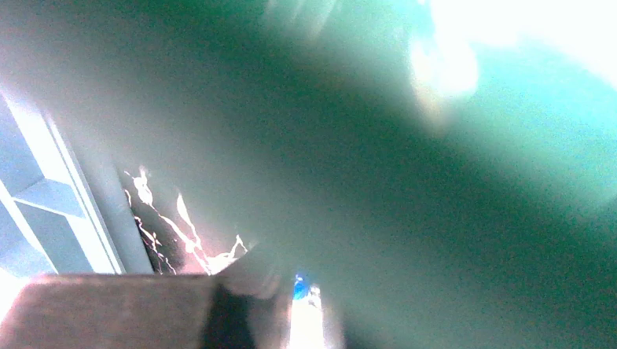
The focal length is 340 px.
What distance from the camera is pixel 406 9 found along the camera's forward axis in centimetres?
11.2

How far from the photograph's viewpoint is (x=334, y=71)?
132mm

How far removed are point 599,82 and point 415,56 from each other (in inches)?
2.24

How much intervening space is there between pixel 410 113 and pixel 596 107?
0.193ft

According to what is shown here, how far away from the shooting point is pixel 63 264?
0.272 m

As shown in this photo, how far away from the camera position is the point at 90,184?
19.2 centimetres

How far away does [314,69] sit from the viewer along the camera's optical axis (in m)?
0.134

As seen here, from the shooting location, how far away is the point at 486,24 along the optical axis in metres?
0.106

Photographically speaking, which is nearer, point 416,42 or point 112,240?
point 416,42

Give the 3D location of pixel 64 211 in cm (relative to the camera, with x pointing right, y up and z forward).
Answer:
(-15.6, -2.3, 21.8)

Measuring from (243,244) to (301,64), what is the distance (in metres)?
0.119

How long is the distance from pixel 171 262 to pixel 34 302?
0.777 feet

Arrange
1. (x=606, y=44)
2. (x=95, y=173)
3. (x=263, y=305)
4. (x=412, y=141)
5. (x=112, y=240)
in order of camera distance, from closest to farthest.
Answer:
(x=263, y=305) < (x=606, y=44) < (x=412, y=141) < (x=95, y=173) < (x=112, y=240)

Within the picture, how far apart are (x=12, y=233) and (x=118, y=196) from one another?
0.553 ft

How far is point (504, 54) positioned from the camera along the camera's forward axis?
10.9 centimetres

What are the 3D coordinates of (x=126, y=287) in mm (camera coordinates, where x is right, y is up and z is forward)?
(-18, -11, 34)

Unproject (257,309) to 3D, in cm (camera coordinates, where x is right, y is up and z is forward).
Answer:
(-1.0, -2.6, 6.5)

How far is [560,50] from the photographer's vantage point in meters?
0.103

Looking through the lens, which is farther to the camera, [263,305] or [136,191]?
[136,191]

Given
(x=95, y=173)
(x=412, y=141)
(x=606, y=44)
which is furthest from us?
(x=95, y=173)

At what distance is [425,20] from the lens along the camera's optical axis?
0.112 m

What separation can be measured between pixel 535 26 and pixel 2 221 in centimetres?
39.1
